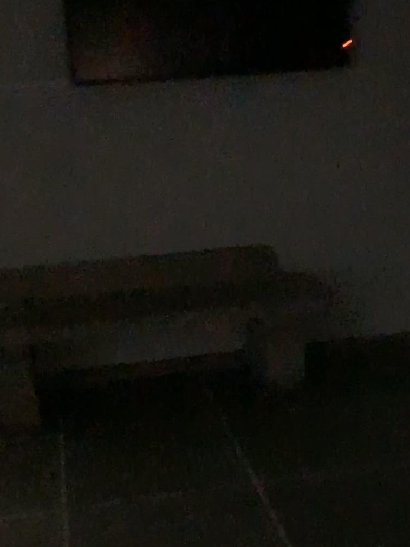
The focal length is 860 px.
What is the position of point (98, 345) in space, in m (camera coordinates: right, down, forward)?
(-0.47, 0.32, 3.79)

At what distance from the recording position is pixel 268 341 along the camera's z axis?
392 cm

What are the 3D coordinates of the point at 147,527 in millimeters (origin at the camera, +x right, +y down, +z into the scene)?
(-191, 836, 2780)

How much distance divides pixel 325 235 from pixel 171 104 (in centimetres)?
99

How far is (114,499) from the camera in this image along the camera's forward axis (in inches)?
118

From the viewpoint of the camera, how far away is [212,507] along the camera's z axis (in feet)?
9.48

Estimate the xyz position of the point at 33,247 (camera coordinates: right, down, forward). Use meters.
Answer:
(-0.80, -0.12, 4.05)

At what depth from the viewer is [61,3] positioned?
3813mm

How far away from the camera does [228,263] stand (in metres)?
4.03

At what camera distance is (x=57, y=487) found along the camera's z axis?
311 cm

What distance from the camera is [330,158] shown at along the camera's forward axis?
4210 millimetres

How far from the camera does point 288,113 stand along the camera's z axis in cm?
413

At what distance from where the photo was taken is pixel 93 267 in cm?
402
